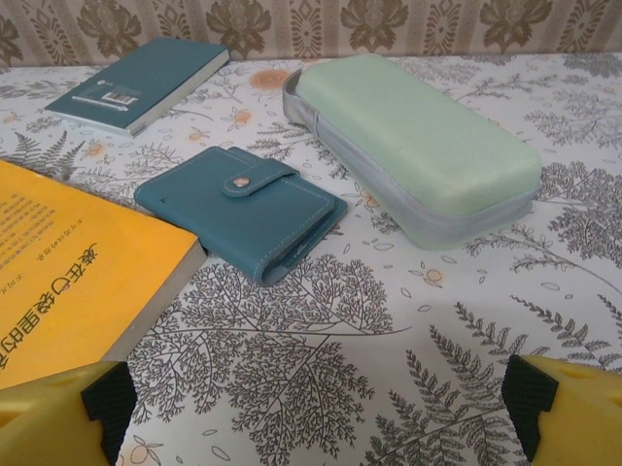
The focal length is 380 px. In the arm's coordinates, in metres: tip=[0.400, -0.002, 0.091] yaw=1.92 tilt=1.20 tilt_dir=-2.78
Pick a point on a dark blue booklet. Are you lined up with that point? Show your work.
Dark blue booklet: pixel (120, 101)
Going straight down, the gripper lands at: (326, 456)
Gap right in the picture ≈ -0.162 m
Gap up in the picture ≈ 0.260 m
Picture right, in the arm's axes = (cos(yaw), sin(yaw)) = (cos(1.92), sin(1.92)) = (-0.342, 0.940)
Picture up, in the arm's axes = (-sin(yaw), cos(yaw)) = (-0.940, -0.342)
Move = gap right × picture right + gap up × picture up = -0.162 × (-0.342, 0.940) + 0.260 × (-0.940, -0.342) = (-0.189, -0.241) m
New position = tip + move = (0.400, -0.002) + (-0.189, -0.241) = (0.211, -0.243) m
Distance to move = √((-0.189)² + (-0.241)²) = 0.306 m
Lined up (within 0.02 m)? 0.306 ≥ 0.02, so no
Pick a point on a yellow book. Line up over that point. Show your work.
Yellow book: pixel (93, 267)
Going straight down, the gripper lands at: (326, 456)
Gap right in the picture ≈ -0.118 m
Gap up in the picture ≈ 0.086 m
Picture right, in the arm's axes = (cos(yaw), sin(yaw)) = (cos(1.92), sin(1.92)) = (-0.342, 0.940)
Picture up, in the arm's axes = (-sin(yaw), cos(yaw)) = (-0.940, -0.342)
Move = gap right × picture right + gap up × picture up = -0.118 × (-0.342, 0.940) + 0.086 × (-0.940, -0.342) = (-0.040, -0.140) m
New position = tip + move = (0.400, -0.002) + (-0.040, -0.140) = (0.360, -0.142) m
Distance to move = √((-0.040)² + (-0.140)²) = 0.146 m
Lined up before the move (within 0.02 m)? 0.146 ≥ 0.02, so no
